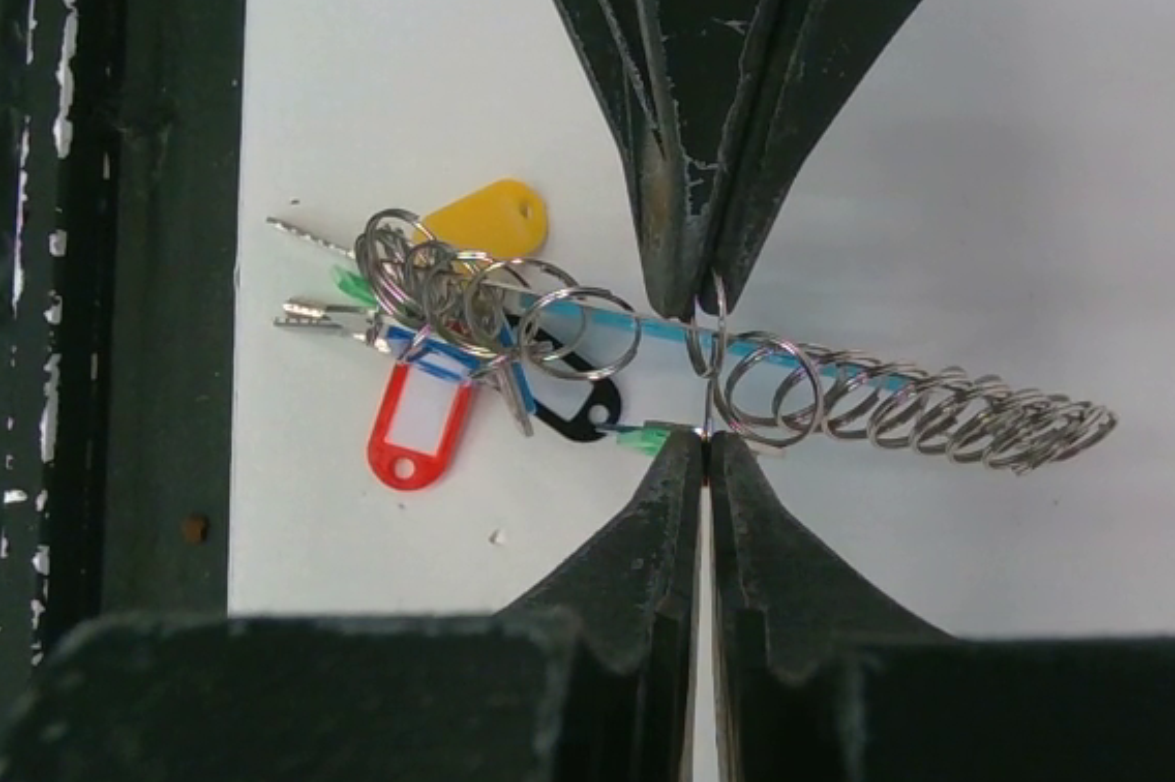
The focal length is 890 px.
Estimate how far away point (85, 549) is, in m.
0.232
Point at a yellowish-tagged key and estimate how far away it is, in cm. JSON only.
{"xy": [497, 222], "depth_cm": 26.6}
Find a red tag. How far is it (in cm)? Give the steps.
Location: (412, 462)
Opposite edges: (397, 489), (434, 377)
Apparent size = sqrt((434 - 397)**2 + (489 - 377)**2) = 118 px
Actual size ~ 3.3 cm
Distance = focal length * actual size / apparent size = 890 * 3.3 / 118 = 24.9 cm
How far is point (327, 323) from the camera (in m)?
0.248
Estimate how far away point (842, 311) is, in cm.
29.7
